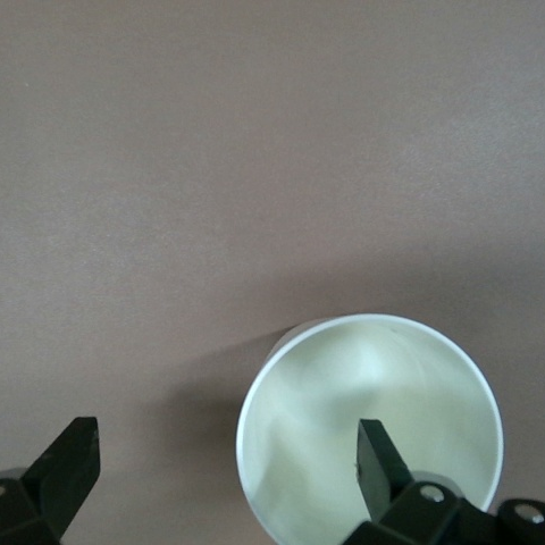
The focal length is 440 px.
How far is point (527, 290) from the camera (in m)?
0.209
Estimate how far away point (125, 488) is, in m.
0.211
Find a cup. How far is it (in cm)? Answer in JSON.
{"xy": [338, 371], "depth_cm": 20.8}
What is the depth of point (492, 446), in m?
0.131
